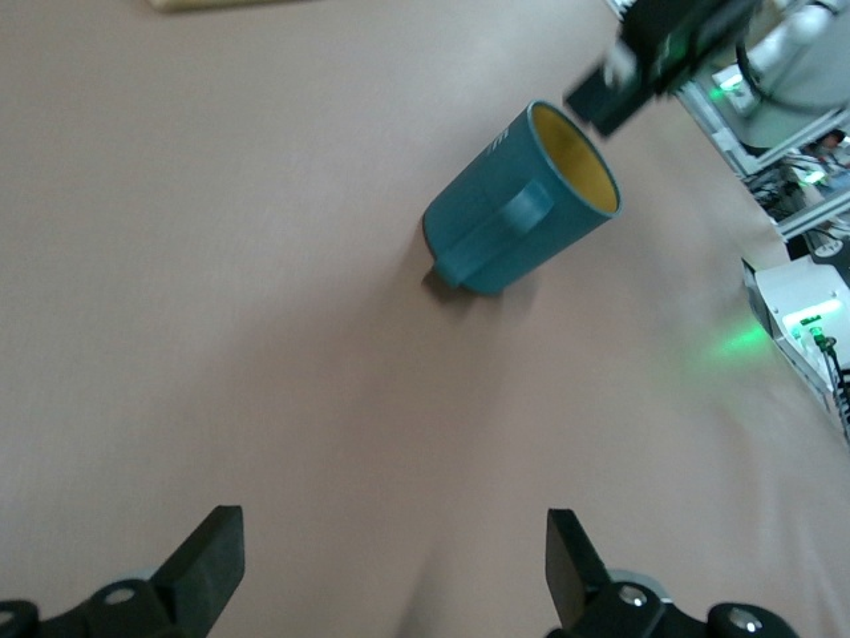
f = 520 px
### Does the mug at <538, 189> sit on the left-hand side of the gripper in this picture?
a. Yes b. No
b

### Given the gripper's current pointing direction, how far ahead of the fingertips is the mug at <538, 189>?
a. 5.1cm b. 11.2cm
b

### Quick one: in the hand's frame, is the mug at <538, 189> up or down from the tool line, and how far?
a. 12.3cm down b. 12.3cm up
b

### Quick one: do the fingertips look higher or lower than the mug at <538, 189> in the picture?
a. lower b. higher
a

